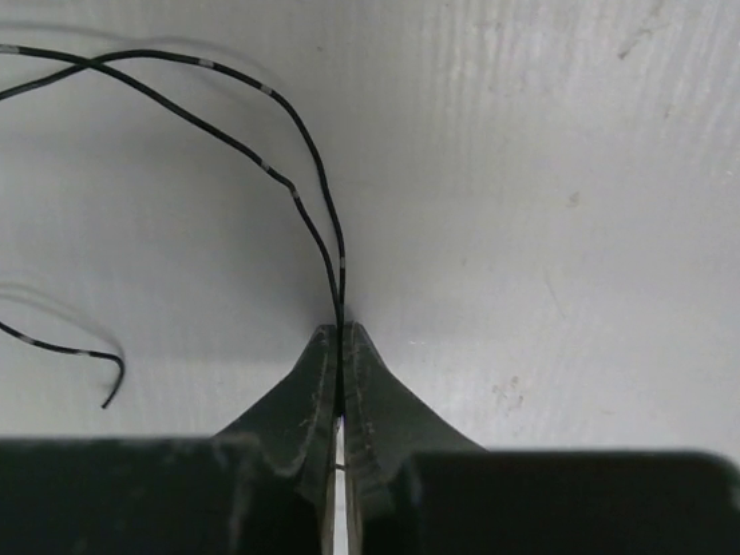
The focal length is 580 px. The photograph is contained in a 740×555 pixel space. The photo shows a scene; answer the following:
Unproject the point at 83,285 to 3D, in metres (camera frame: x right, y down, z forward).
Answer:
(-0.072, 0.002, 0.141)

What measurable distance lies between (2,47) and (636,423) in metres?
0.187

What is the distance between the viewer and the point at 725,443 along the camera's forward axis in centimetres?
17.6

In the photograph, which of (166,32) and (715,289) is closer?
(166,32)

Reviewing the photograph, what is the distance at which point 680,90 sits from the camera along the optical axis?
0.128 metres

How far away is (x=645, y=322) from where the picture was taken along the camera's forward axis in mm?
155

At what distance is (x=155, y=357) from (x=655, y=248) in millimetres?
131

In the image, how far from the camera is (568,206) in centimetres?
13.9

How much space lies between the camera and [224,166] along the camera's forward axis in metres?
0.129

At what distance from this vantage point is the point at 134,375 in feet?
0.504

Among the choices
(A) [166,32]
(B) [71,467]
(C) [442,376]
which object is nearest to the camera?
(B) [71,467]

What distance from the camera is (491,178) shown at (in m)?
0.134

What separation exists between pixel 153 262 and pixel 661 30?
0.413 ft

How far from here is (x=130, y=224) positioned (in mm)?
134

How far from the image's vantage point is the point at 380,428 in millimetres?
81

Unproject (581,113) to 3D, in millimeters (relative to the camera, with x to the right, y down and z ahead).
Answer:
(46, -37, 129)

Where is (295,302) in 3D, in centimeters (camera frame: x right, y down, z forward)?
(-2.0, 0.6, 14.6)

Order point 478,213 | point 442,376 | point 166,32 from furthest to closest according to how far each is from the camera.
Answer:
1. point 442,376
2. point 478,213
3. point 166,32

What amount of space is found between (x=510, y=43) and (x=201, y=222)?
8.0cm

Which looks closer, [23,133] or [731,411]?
[23,133]

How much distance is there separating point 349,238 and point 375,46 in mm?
44

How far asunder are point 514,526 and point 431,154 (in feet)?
0.358

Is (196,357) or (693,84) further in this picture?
(196,357)
